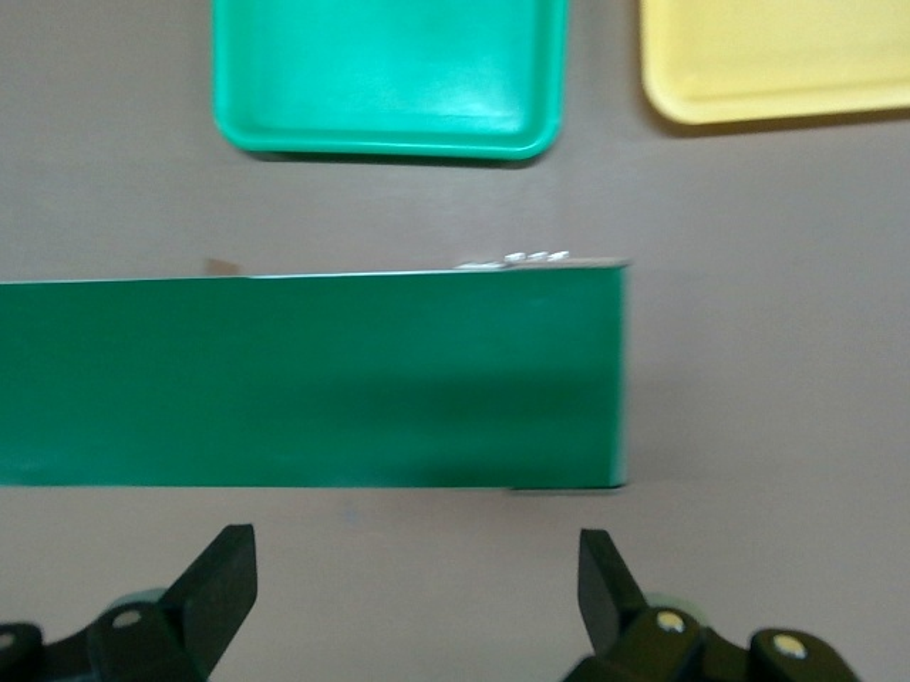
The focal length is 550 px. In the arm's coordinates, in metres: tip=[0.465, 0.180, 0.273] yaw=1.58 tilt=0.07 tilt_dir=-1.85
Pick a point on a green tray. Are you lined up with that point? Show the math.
Green tray: pixel (457, 377)
Going straight down, the gripper lands at: (462, 402)
Gap right in the image ≈ -0.003 m
Gap up in the image ≈ 0.017 m
Image right, in the arm's axes = (cos(yaw), sin(yaw)) = (cos(1.58), sin(1.58)) = (-0.009, 1.000)
Image up, in the arm's axes = (-sin(yaw), cos(yaw)) = (-1.000, -0.009)
Move = gap right · image right + gap up · image up = -0.003 · (-0.009, 1.000) + 0.017 · (-1.000, -0.009) = (-0.017, -0.003) m
Goal = tip + move = (0.465, 0.180) + (-0.017, -0.003) = (0.448, 0.177) m
Distance to move = √((-0.017)² + (-0.003)²) = 0.017 m
Lined up (within 0.02 m)? 0.017 < 0.02, so yes
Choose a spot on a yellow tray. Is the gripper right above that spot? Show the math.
Yellow tray: pixel (721, 60)
Going straight down, the gripper lands at: (462, 402)
Gap right in the image ≈ 0.189 m
Gap up in the image ≈ 0.239 m
Image right, in the arm's axes = (cos(yaw), sin(yaw)) = (cos(1.58), sin(1.58)) = (-0.009, 1.000)
Image up, in the arm's axes = (-sin(yaw), cos(yaw)) = (-1.000, -0.009)
Move = gap right · image right + gap up · image up = 0.189 · (-0.009, 1.000) + 0.239 · (-1.000, -0.009) = (-0.241, 0.187) m
Goal = tip + move = (0.465, 0.180) + (-0.241, 0.187) = (0.224, 0.367) m
Distance to move = √((-0.241)² + 0.187²) = 0.305 m
Lined up (within 0.02 m)? 0.305 ≥ 0.02, so no
